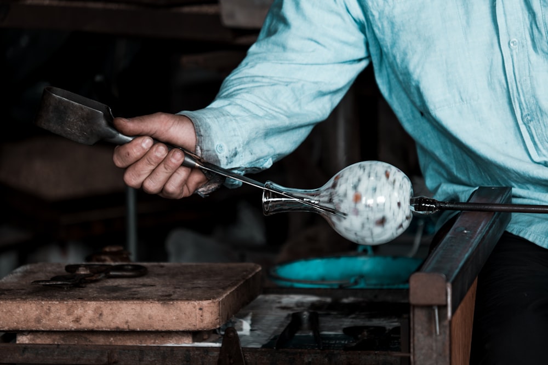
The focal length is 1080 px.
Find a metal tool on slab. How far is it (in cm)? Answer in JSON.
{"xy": [92, 274], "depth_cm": 128.0}
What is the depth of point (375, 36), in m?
1.381
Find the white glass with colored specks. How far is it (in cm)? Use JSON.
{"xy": [353, 201], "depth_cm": 105.0}
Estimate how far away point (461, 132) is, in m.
1.267
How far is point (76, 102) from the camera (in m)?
1.108
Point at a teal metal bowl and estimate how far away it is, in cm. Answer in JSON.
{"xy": [346, 272], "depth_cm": 175.7}
